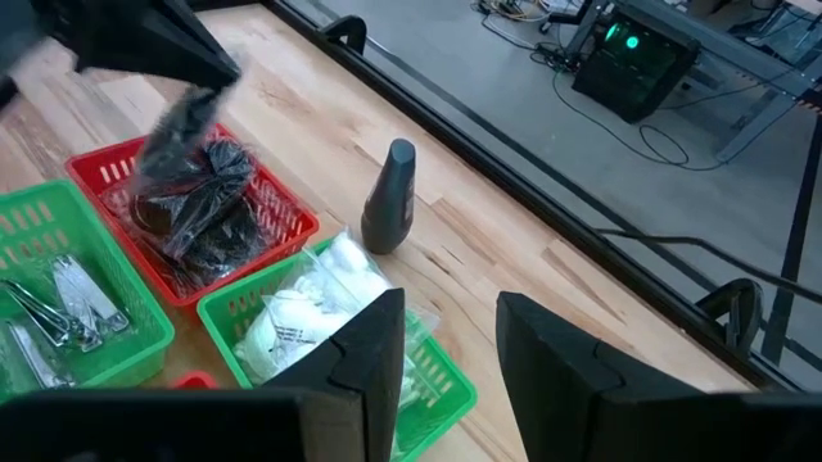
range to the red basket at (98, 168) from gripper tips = 12.8 inches.
